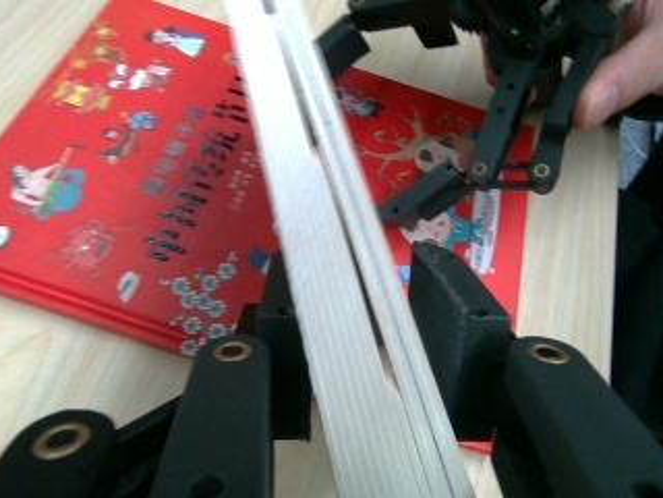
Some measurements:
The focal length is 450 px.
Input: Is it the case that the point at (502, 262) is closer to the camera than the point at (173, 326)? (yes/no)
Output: no
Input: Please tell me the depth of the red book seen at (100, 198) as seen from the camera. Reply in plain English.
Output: I'd say 0.193 metres.
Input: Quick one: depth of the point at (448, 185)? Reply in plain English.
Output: Somewhere near 0.180 metres.
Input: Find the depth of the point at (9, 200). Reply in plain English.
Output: The point at (9, 200) sits about 0.186 metres away.
